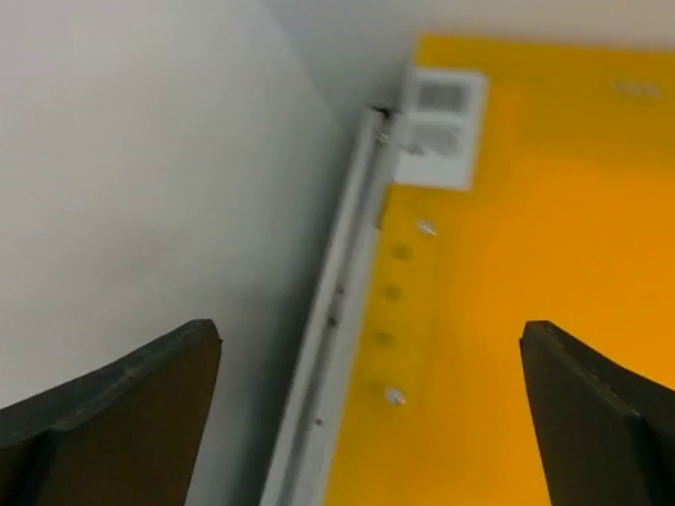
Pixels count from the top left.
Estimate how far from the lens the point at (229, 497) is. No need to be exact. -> 39cm
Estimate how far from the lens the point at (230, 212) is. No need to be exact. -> 36cm
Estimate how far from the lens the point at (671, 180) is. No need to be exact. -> 28cm
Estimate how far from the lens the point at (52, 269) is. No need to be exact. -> 26cm
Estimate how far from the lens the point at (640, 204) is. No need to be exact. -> 28cm
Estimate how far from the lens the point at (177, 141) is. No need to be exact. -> 31cm
